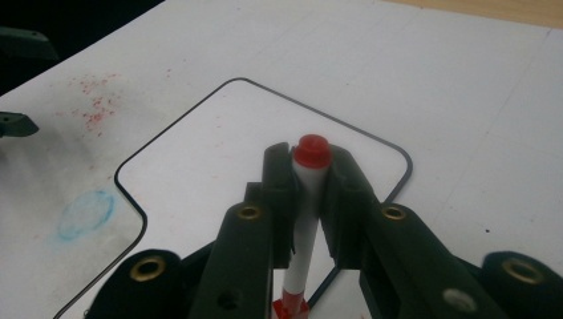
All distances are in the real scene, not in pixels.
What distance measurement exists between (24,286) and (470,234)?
0.995ft

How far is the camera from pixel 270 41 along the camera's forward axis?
13.56 inches

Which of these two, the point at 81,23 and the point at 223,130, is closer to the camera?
the point at 223,130

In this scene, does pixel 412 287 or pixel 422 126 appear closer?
pixel 412 287

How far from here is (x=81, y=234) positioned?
225 millimetres

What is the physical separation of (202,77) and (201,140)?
10.2cm

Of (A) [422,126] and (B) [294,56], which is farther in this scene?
(B) [294,56]

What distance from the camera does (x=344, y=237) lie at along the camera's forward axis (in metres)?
0.078

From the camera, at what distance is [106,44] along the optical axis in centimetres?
42.8

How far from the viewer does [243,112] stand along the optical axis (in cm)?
27.1

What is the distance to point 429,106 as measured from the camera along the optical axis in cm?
23.6

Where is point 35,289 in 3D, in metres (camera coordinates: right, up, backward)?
(-0.175, -0.092, -0.204)

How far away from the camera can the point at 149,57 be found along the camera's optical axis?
0.377m

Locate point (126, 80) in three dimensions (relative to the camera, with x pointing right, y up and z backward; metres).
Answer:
(-0.190, 0.097, -0.354)

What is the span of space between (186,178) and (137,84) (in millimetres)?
180

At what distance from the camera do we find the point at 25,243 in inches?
9.08

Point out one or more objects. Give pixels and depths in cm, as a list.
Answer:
- white marker [306, 219]: 9.7 cm

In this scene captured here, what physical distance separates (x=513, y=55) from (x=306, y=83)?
0.184 m
